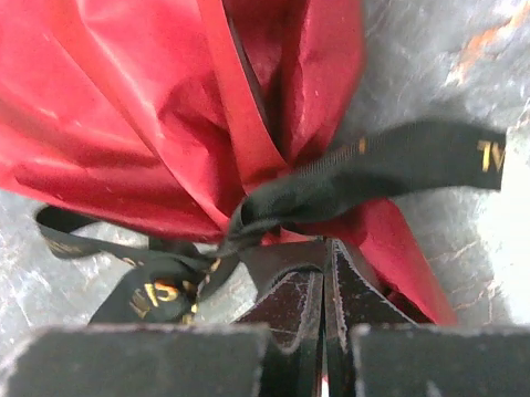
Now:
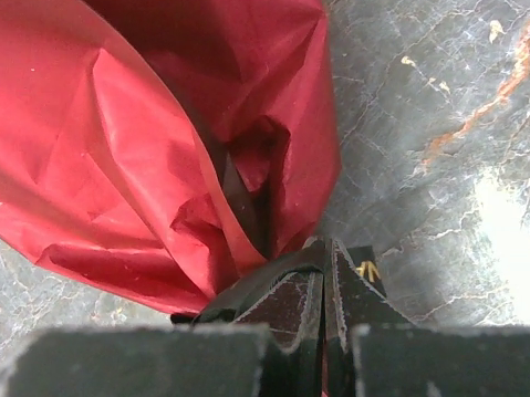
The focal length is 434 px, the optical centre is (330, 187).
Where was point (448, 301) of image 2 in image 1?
[485, 236]
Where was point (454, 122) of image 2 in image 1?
[499, 15]
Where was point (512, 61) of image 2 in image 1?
out of view
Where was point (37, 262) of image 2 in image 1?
[0, 184]
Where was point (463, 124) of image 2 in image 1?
[510, 17]
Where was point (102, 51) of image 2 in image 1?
out of view
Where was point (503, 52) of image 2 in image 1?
out of view
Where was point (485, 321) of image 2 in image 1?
[528, 259]
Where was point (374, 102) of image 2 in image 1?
out of view
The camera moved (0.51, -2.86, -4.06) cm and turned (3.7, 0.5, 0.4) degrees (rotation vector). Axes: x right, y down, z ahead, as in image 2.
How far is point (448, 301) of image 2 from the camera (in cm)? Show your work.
Same point in image 1: (485, 236)
Lens distortion: small
Without the rotation = (485, 236) rotated by (-3.7, -0.5, -0.4) degrees = (483, 263)
Shift in y = 263 - 301 = -38 px
Pixels from centre = 263 - 187 = 76 px
Depth = (focal length * move down - pixels from centre * move ahead) / shift = (434 * (-2.86) - 76 * (-4.06)) / (-38) = (-1241.24 - (-308.56)) / (-38) = -932.68 / (-38) = 24.5 cm
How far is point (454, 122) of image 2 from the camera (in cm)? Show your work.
Same point in image 1: (499, 15)
Lens distortion: small
Without the rotation = (499, 15) rotated by (-3.7, -0.5, -0.4) degrees = (490, 46)
Shift in y = 46 - 122 = -76 px
Pixels from centre = 46 - 187 = -141 px
Depth = (focal length * move down - pixels from centre * move ahead) / shift = (434 * (-2.86) - (-141) * (-4.06)) / (-76) = (-1241.24 - 572.46) / (-76) = -1813.7 / (-76) = 23.9 cm
